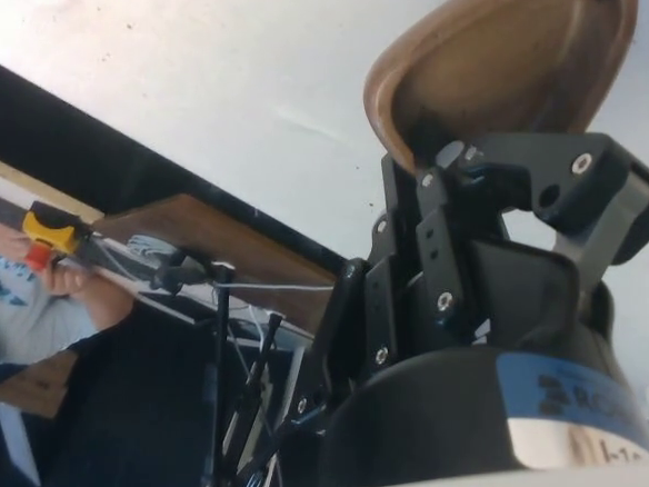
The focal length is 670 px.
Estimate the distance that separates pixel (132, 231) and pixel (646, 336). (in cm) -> Around 75.3 cm
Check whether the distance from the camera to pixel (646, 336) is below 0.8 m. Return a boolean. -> True
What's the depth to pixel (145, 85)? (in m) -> Around 0.496 m
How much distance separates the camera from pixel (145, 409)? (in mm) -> Around 2806 mm
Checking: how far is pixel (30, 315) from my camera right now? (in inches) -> Around 67.5 in
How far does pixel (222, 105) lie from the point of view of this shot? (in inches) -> Around 19.0 in
